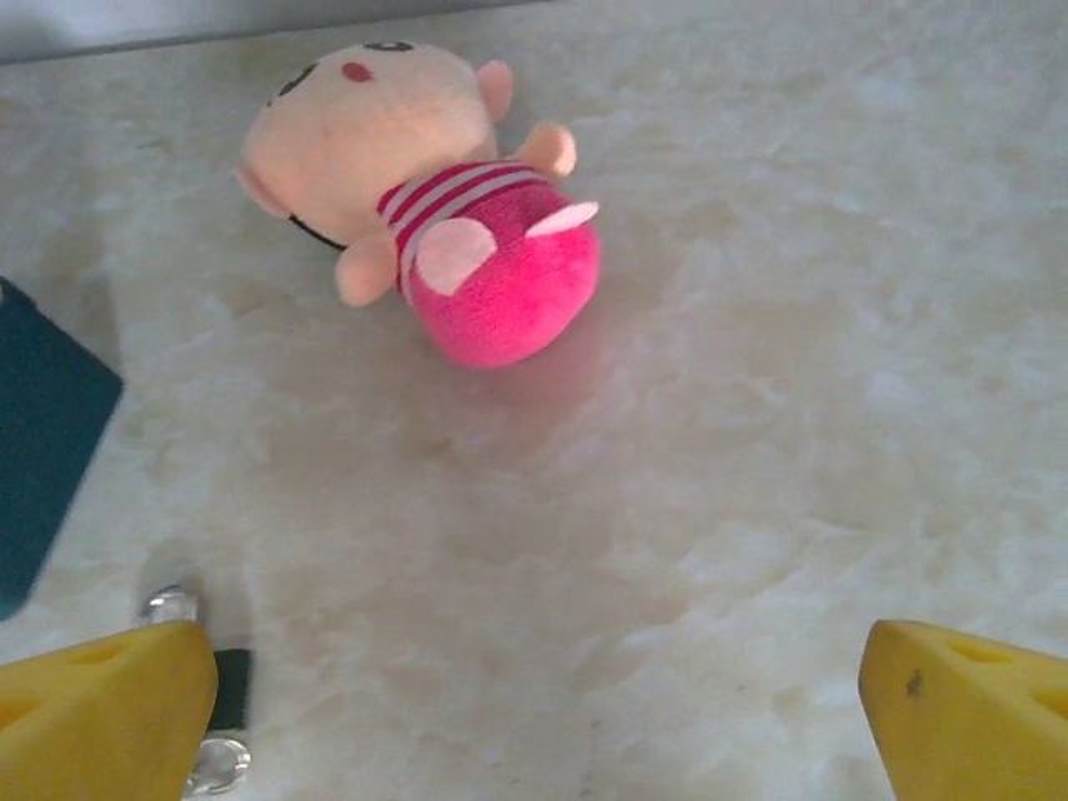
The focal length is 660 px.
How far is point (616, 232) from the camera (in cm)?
34.1
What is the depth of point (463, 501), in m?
0.277
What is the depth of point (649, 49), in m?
0.415
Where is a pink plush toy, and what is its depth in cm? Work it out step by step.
Pixel: (372, 149)
Edge pixels: (313, 65), (563, 329)
Size in the image = √((563 - 313)² + (329 - 65)²) = 364 px
Actual size ≈ 15.9 cm
Depth = focal length · actual size / size in the image = 660 · 15.9 / 364 = 28.8 cm
